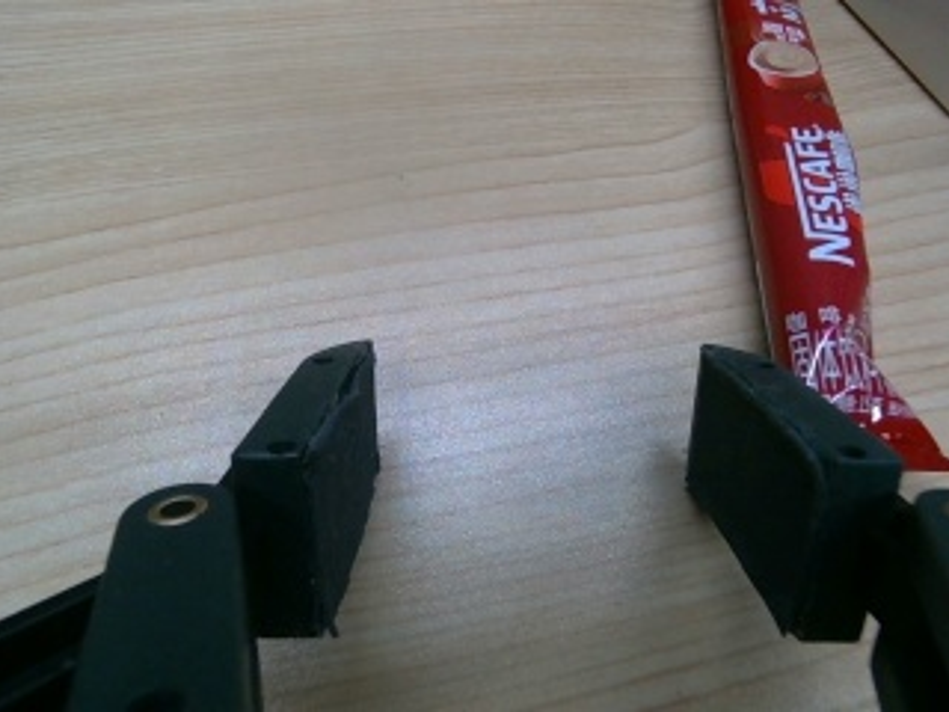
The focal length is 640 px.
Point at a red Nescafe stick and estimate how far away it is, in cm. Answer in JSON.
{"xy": [799, 176], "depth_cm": 12.4}
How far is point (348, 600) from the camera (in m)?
0.095
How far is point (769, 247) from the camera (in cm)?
12.1
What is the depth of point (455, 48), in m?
0.166
